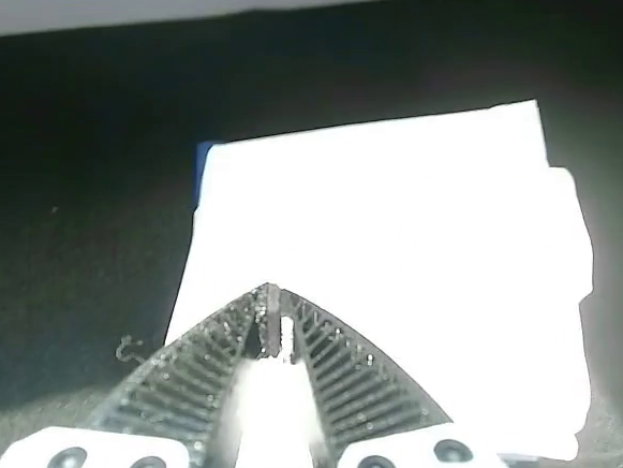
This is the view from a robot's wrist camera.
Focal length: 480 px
which is nearer, the point at column 308, row 348 or the point at column 61, row 167

The point at column 308, row 348.

which is nearer, the point at column 152, row 325 or the point at column 497, row 18

The point at column 152, row 325.

which is nearer, the point at column 459, row 4 or the point at column 275, row 296

The point at column 275, row 296.

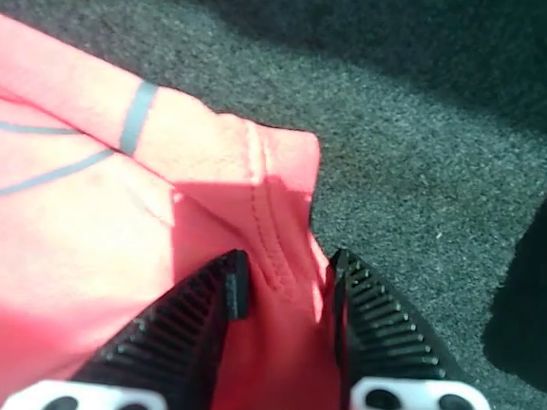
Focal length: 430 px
which is nearer, the point at column 409, row 315 or the point at column 384, row 218

The point at column 409, row 315.

which is nearer, the point at column 463, row 338 or the point at column 277, row 198

The point at column 277, row 198.

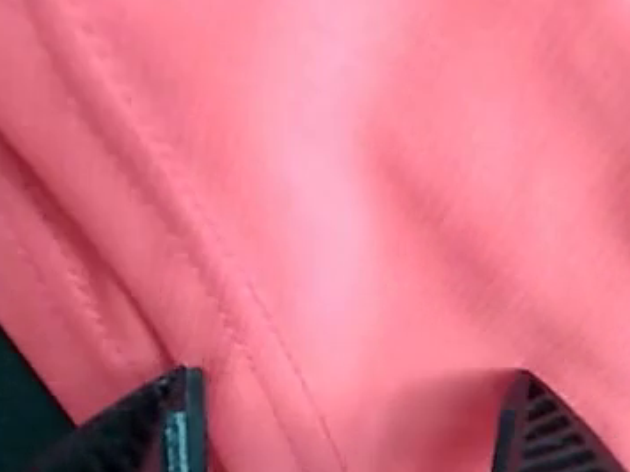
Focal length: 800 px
which is nearer, the stitched hem @ column 261, row 373 or the point at column 325, row 4

The point at column 325, row 4.

